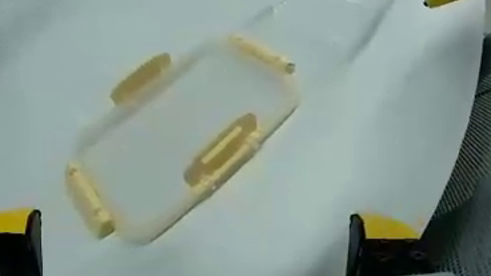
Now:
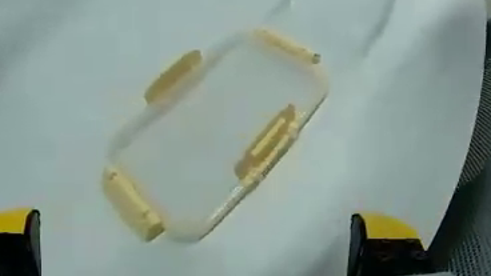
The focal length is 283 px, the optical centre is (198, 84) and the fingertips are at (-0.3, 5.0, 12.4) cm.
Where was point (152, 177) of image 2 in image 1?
[111, 177]
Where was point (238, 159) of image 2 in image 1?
[187, 165]
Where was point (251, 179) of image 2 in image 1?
[203, 187]
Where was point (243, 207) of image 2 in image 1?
[195, 214]
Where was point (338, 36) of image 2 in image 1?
[321, 45]
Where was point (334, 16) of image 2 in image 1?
[316, 25]
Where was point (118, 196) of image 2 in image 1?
[76, 192]
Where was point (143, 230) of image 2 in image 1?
[96, 227]
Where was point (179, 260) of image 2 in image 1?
[127, 261]
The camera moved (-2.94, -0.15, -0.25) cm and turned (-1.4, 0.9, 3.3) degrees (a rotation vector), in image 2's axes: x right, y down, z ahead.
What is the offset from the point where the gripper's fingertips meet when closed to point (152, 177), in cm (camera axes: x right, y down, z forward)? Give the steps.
Same point in image 1: (111, 177)
Lens distortion: too large to triangulate
Depth ≈ 20.2 cm
Right of the camera ≈ -3.5 cm
Down from the camera ≈ 7.0 cm
From the fingertips = (right, down, depth) - fingertips = (-3.5, 7.0, 20.2) - (-0.3, 5.0, 12.4) = (-3.2, 2.0, 7.8) cm
Would closing now pinch that exact spot? no
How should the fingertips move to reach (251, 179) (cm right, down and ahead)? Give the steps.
Same point in image 1: (203, 187)
Lens distortion: small
Without the rotation = (203, 187) rotated by (1.4, -0.9, -3.3) degrees = (204, 179)
Disparity in x = 204 - 251 = -47 px
Pixels from centre = 204 - 198 = 6 px
Depth = (focal length * move right - pixels from centre * move ahead) / disparity = (283 * (-2.94) - 6 * (-0.25)) / (-47) = (-832.02 - (-1.5)) / (-47) = -830.52 / (-47) = 17.7 cm
Right of the camera ≈ 3.5 cm
Down from the camera ≈ 6.2 cm
From the fingertips = (right, down, depth) - fingertips = (3.5, 6.2, 17.7) - (-0.3, 5.0, 12.4) = (3.8, 1.2, 5.3) cm
Would closing now pinch that exact spot? no
